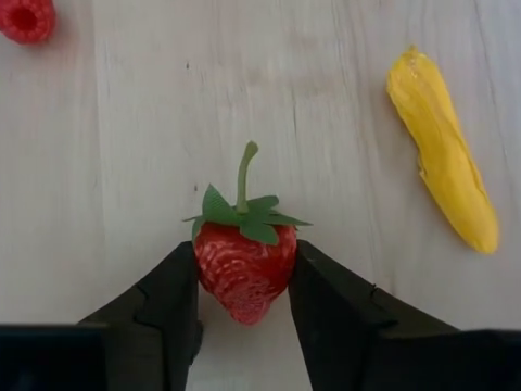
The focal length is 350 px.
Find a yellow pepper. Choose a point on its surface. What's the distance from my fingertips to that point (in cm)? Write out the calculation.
Where the fingertips would meet: at (245, 260), depth: about 11.0 cm
Yellow pepper: at (418, 91), depth: about 11.4 cm
Forward = object depth - fingertip depth = 11.4 - 11.0 = 0.4 cm
Right of the fingertips: about 5.7 cm
Down from the fingertips: about -5.4 cm
Straight-line distance = sqrt(forward^2 + right^2 + down^2) = sqrt(0.4^2 + 5.7^2 + (-5.4)^2) = 7.9 cm
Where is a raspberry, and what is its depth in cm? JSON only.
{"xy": [22, 17], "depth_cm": 13.1}
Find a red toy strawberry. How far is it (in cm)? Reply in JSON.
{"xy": [244, 234], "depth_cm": 9.2}
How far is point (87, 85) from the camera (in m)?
0.141
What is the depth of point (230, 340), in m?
0.122
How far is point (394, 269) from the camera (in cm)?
11.8
